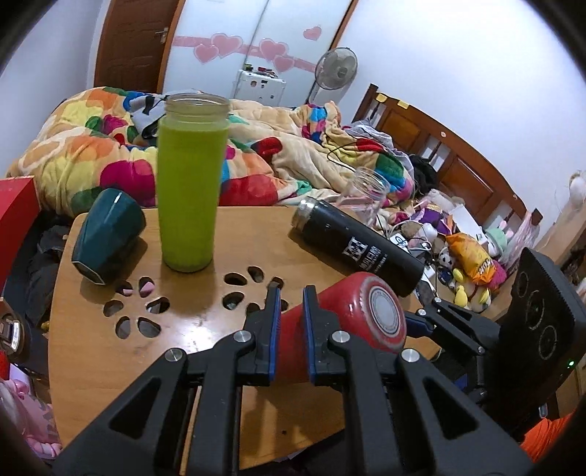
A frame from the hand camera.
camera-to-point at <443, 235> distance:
80.5 cm
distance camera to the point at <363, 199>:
33.7 cm
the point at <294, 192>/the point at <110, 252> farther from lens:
The point at <294, 192>
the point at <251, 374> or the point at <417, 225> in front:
The point at <251, 374>
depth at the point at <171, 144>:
14.1 cm
